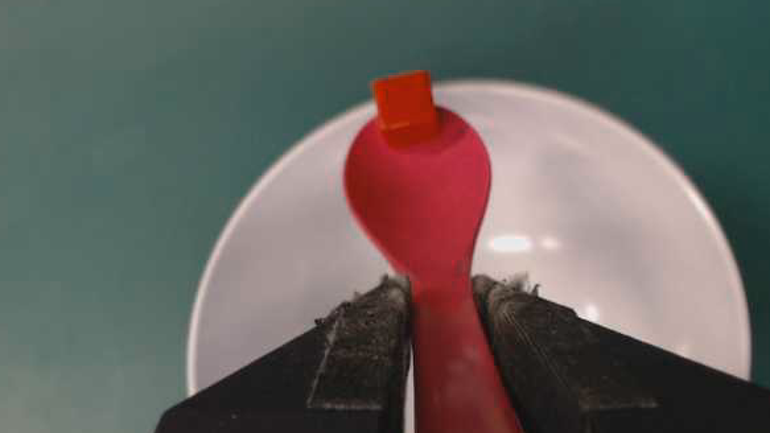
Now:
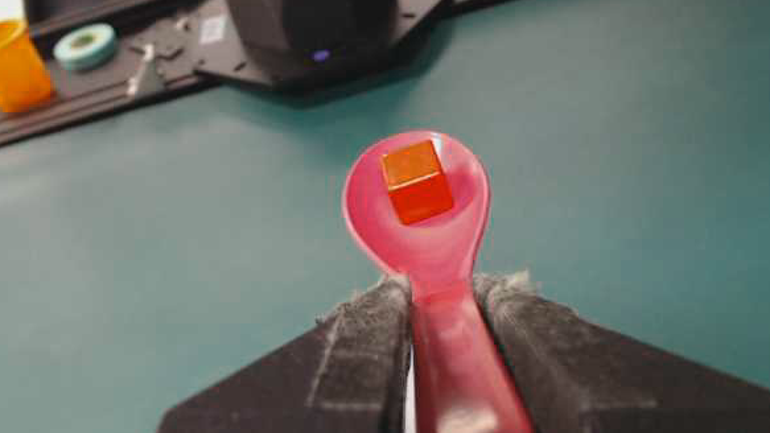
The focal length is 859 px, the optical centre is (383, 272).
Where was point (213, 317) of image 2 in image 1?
[120, 61]
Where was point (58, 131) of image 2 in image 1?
out of view
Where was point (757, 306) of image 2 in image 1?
out of view
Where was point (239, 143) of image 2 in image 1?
out of view
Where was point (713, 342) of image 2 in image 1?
[739, 87]
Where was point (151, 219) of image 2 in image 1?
out of view
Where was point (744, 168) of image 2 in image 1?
out of view
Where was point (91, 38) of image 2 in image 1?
out of view
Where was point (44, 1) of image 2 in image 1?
out of view
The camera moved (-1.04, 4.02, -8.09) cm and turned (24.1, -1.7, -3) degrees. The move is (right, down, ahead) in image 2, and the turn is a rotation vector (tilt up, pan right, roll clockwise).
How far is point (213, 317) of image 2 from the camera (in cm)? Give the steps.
In image 1: (120, 61)
Lens distortion: small
With the camera's turn undone = (120, 61) rotated by (-24.1, 1.7, 3) degrees = (154, 416)
Parallax in y = 416 − 317 = 99 px
Pixels from centre = 416 − 272 = 144 px
Depth = (focal length × move down − pixels from centre × move ahead) / parallax = (859 × 4.02 − 144 × (-8.09)) / 99 = (3453.18 − (-1164.96)) / 99 = 4618.14 / 99 = 46.6 cm
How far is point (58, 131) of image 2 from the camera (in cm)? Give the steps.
In image 1: out of view, so can't triangulate
Estimated depth ≈ 65.6 cm
